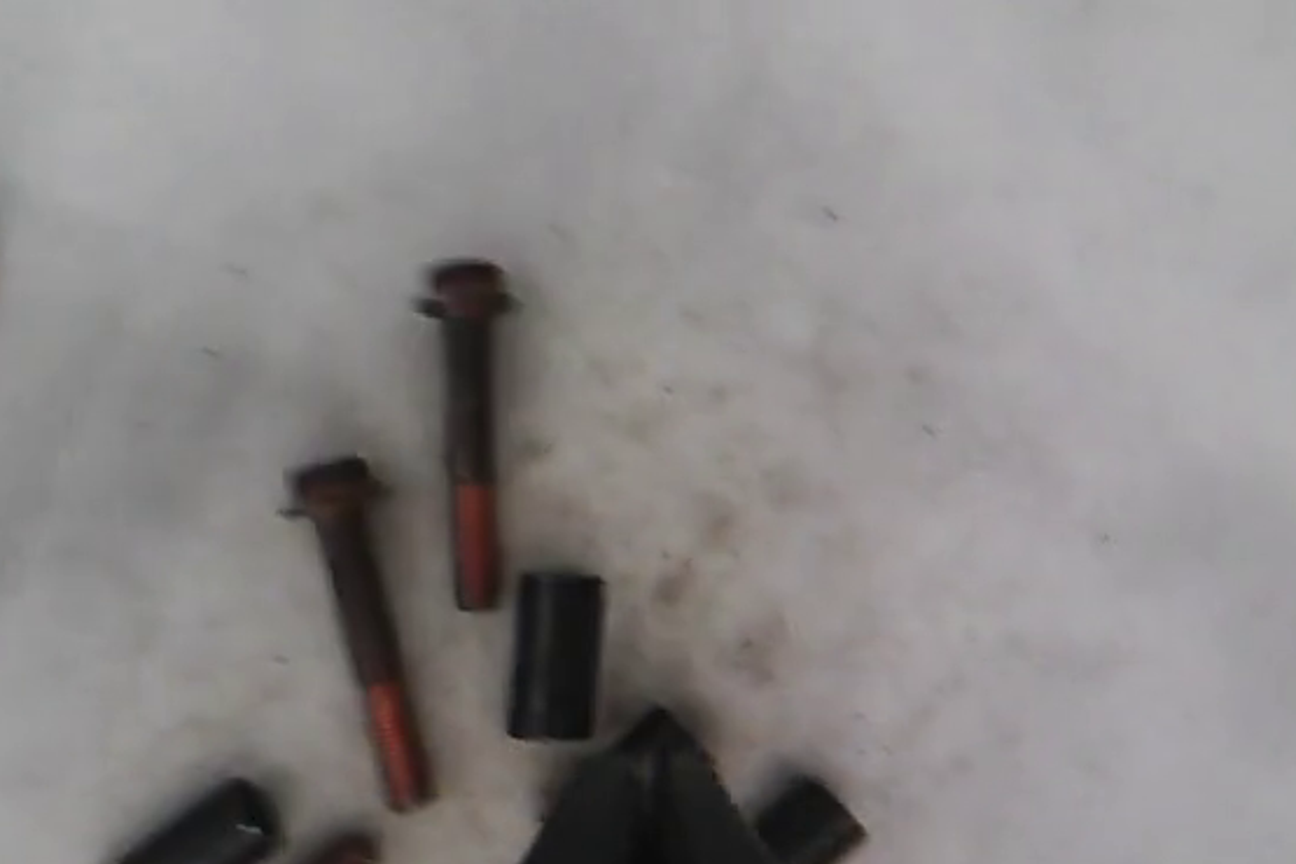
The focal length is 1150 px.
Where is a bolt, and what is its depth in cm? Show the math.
Pixel: (470, 297)
Endpoints: (465, 260), (465, 610)
Apparent size = 610 − 260 = 350 px
True size ≈ 7.1 cm
Distance = focal length × true size / apparent size = 1150 × 7.1 / 350 = 23.3 cm
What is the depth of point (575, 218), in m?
0.249
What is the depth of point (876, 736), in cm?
24.6
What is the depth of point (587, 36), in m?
0.254
